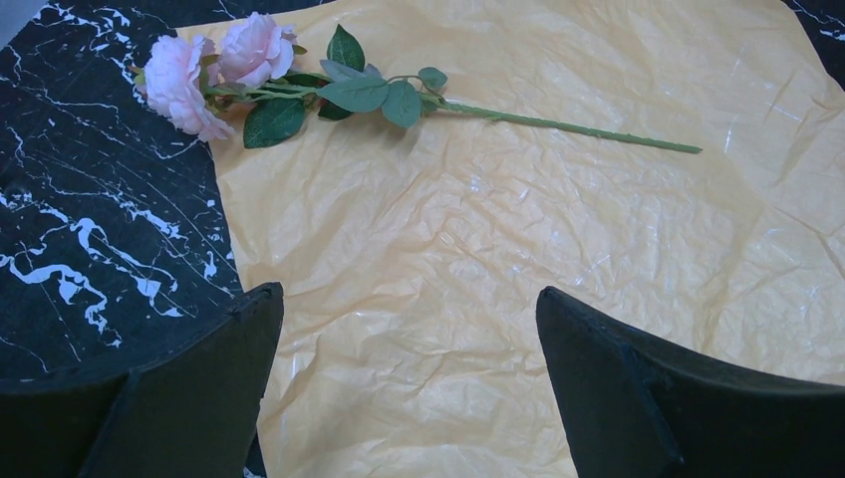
### Left/right offset of the dusty-pink rose located at (174,69) with respect to the end effector? Reply in plain English.
For the dusty-pink rose located at (174,69): 15.8 cm to the left.

### What lateral offset do the fingertips have to make up to be aligned with the green leaf located at (274,121)? Tell me briefly.
Approximately 11.4 cm to the left.

### Ignoring left-right and up-down, how far ahead of the fingers along the gripper's pointing direction is the green leaf located at (274,121)? Tell me briefly.
Roughly 22.4 cm ahead of the tips.

### What is the remaining forward travel for the fingers to reach the dusty-pink rose located at (174,69)? Tell me briefly.
About 18.9 cm, forward only.

